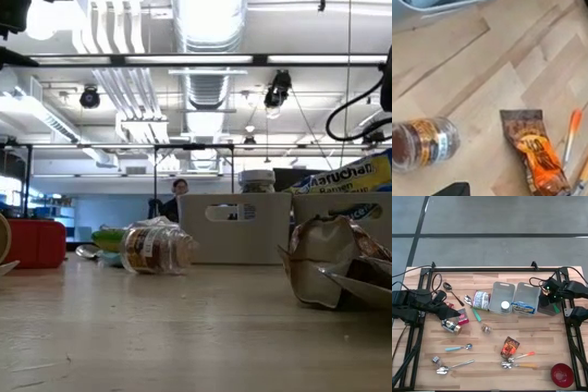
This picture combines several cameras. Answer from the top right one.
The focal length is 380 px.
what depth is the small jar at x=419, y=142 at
roughly 31.4 cm
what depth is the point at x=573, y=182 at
roughly 51.4 cm
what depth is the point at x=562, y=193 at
roughly 43.3 cm
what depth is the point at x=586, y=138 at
roughly 56.8 cm
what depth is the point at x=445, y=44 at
roughly 42.0 cm
